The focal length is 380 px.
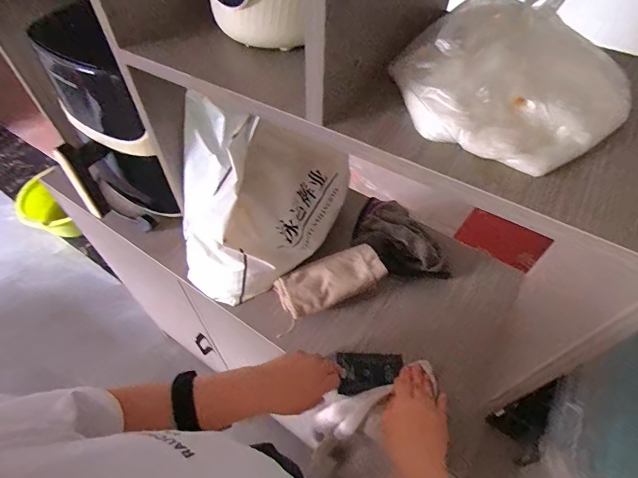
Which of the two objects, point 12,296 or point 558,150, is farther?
point 12,296

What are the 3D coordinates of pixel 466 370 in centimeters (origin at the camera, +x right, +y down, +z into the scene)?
(21.7, 19.4, 56.0)

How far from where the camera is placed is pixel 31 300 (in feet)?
5.037

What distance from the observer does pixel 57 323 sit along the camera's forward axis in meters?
1.566

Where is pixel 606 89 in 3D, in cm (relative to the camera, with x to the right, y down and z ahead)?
(23.1, -12.1, 30.4)

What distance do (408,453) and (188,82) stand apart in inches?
21.39

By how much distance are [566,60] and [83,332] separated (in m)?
1.826

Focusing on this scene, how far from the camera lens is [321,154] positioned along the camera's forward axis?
0.639 meters

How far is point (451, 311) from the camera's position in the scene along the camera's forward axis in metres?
0.617

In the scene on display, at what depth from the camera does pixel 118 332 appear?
5.130 ft

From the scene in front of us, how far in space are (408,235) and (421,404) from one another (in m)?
0.268

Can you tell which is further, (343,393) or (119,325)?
(119,325)

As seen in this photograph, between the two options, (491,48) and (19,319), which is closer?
(491,48)

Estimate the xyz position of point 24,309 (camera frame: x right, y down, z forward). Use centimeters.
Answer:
(-121.2, 29.0, 152.7)

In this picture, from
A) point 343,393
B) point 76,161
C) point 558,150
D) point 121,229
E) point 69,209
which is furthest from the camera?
point 69,209

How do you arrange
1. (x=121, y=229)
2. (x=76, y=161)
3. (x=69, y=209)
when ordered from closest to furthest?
(x=76, y=161) < (x=121, y=229) < (x=69, y=209)

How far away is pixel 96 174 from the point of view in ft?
2.316

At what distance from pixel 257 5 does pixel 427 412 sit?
0.497m

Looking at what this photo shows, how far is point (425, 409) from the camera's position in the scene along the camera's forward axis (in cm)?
48.4

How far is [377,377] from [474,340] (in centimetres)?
16.5

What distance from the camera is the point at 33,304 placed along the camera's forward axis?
1.536m

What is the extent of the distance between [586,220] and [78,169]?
73.2 centimetres

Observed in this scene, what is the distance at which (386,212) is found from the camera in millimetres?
701
